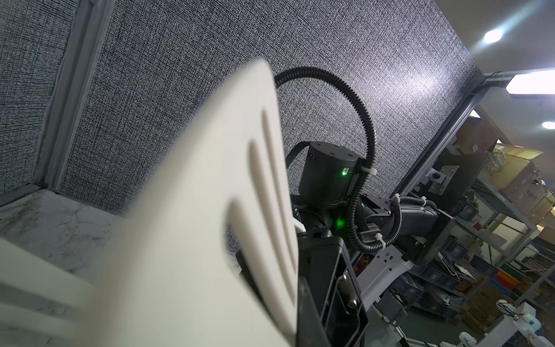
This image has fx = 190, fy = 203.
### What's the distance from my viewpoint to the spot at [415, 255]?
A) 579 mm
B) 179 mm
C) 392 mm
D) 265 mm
C

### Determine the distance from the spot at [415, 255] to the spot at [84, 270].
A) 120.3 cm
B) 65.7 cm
B

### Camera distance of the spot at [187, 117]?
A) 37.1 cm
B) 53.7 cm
B

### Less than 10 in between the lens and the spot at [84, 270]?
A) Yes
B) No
B

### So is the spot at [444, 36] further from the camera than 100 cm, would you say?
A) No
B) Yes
A

